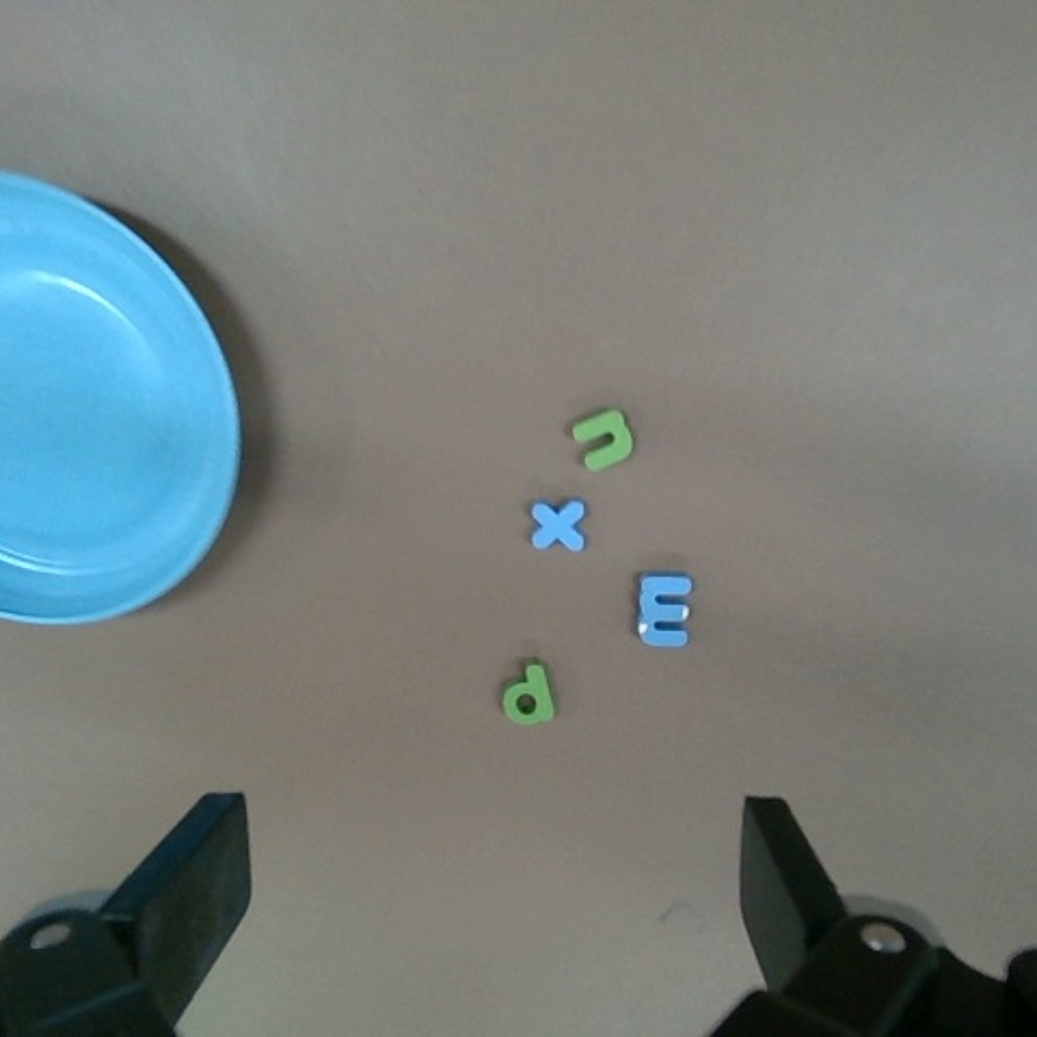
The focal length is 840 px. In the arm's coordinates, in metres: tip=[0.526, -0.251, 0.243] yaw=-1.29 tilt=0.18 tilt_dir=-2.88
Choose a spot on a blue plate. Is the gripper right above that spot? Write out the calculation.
Blue plate: at (44, 405)
Spot straight below the gripper: (525, 519)
Error right in the picture ≈ -0.221 m
Error up in the picture ≈ 0.061 m
Picture right, in the arm's axes = (cos(yaw), sin(yaw)) = (cos(-1.29), sin(-1.29)) = (0.277, -0.961)
Picture up, in the arm's axes = (-sin(yaw), cos(yaw)) = (0.961, 0.277)
Move = error right × picture right + error up × picture up = -0.221 × (0.277, -0.961) + 0.061 × (0.961, 0.277) = (-0.003, 0.229) m
Goal = tip + move = (0.526, -0.251) + (-0.003, 0.229) = (0.523, -0.022) m
Length of the move = √((-0.003)² + 0.229²) = 0.229 m
Lined up (within 0.02 m)? 0.229 ≥ 0.02, so no
